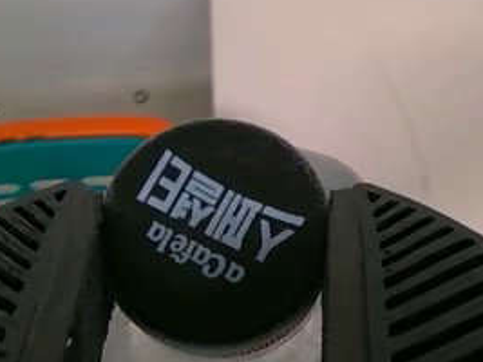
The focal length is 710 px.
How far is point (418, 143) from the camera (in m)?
0.440
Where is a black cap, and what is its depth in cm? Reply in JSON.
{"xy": [216, 214], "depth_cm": 11.6}
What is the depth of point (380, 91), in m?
0.459
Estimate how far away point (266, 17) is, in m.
0.492
